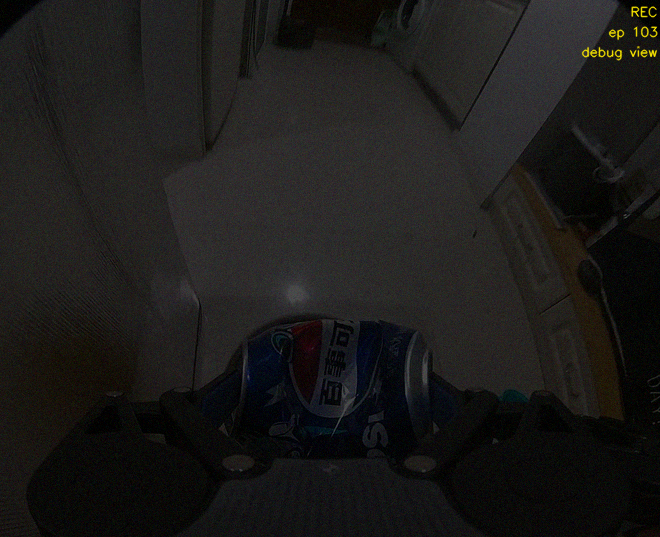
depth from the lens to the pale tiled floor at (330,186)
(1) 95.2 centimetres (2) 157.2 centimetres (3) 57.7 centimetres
(1) 95.2 centimetres
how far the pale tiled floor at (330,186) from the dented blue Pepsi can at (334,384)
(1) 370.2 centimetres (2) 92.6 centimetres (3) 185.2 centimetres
(2) 92.6 centimetres
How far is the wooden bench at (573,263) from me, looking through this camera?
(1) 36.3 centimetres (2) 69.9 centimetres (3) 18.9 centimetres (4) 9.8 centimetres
(2) 69.9 centimetres
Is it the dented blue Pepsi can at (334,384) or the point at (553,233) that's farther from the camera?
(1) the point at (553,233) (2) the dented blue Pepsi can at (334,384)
(1) the point at (553,233)
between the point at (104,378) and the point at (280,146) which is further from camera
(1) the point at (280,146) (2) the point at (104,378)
(1) the point at (280,146)
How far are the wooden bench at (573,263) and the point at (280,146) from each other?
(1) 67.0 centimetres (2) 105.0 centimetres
(2) 105.0 centimetres
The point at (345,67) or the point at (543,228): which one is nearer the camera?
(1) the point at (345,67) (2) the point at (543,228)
(2) the point at (543,228)
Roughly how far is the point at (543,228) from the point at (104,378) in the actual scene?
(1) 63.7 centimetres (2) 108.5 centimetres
(2) 108.5 centimetres
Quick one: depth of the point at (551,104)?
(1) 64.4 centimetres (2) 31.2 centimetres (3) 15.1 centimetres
(1) 64.4 centimetres
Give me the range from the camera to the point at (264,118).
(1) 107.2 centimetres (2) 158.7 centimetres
(1) 107.2 centimetres
